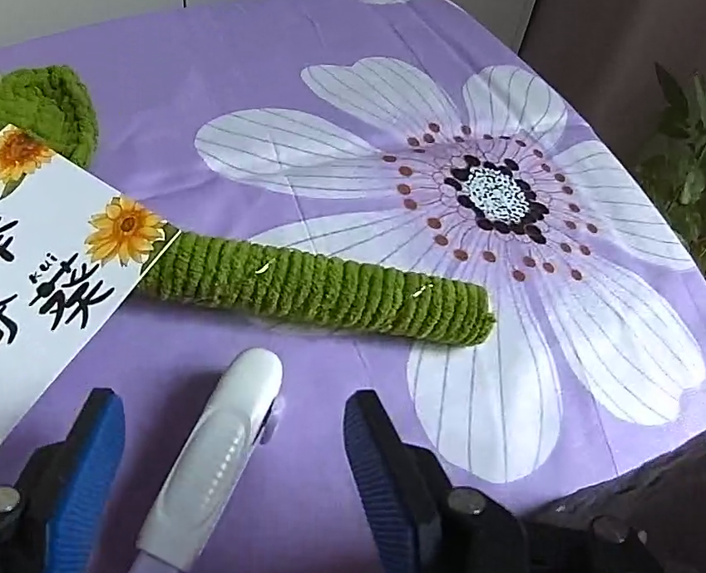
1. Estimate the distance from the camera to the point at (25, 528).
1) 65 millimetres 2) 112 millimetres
1)
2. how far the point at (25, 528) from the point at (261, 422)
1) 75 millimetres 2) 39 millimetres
1)
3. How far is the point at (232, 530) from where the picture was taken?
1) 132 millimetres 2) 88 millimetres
1)
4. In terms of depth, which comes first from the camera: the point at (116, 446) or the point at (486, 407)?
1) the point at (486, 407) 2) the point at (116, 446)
2)
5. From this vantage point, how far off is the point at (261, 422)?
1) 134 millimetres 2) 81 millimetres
1)
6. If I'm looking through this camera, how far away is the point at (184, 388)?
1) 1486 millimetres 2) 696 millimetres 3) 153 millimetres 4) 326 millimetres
3)
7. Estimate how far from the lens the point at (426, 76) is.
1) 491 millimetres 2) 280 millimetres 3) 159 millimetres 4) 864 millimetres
2)
